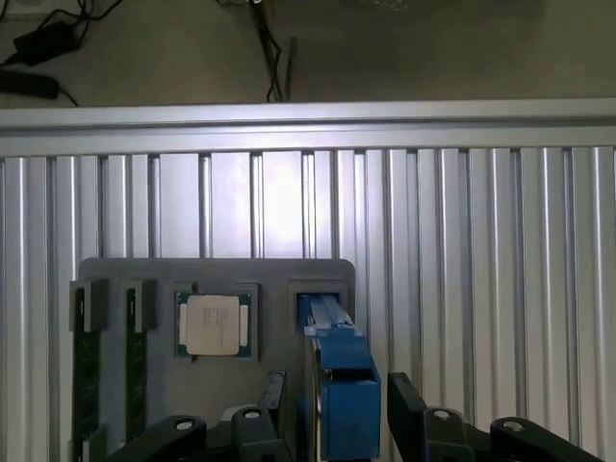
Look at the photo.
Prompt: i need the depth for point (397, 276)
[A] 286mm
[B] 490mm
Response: A

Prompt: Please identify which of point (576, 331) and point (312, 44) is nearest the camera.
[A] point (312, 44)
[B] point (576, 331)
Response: B

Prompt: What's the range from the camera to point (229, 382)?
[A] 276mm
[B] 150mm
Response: A

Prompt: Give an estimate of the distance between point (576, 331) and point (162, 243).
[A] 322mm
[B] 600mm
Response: A

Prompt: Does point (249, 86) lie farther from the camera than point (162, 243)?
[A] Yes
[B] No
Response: A

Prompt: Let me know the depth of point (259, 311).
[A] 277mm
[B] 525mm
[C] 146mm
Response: A

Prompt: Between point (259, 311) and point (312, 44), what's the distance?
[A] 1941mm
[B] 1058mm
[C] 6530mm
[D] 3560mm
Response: B

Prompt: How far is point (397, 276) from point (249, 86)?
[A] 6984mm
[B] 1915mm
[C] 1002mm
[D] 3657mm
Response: C

